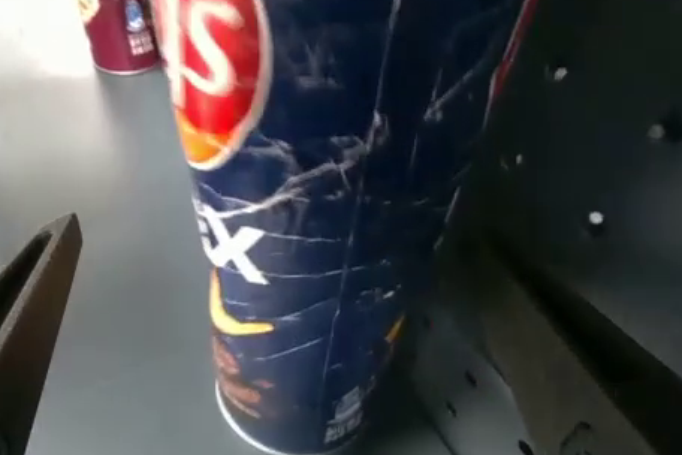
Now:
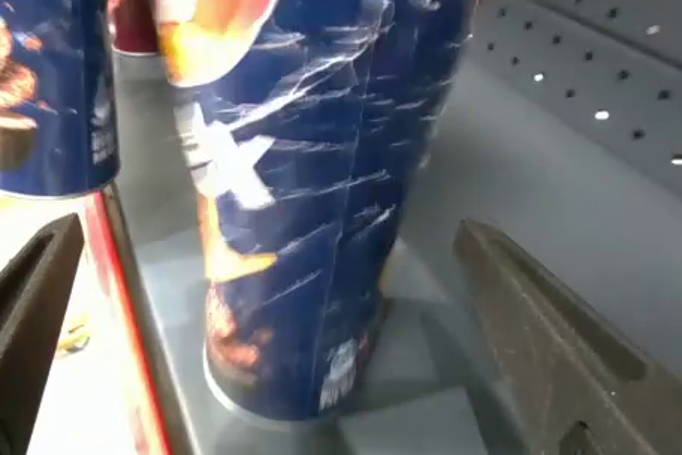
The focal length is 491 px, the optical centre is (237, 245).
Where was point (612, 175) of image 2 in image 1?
hidden
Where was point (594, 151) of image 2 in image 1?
hidden
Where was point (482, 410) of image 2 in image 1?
out of view
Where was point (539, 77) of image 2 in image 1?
hidden
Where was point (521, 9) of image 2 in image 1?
hidden
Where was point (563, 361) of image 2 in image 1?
on the gripper
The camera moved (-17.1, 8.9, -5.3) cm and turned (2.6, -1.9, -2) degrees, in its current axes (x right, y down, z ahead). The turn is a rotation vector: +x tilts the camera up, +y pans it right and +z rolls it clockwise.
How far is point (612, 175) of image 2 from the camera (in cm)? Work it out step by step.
In image 1: hidden, so can't triangulate
Estimated depth: about 27.9 cm
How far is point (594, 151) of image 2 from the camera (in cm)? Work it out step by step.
In image 1: hidden, so can't triangulate
Estimated depth: about 29.6 cm
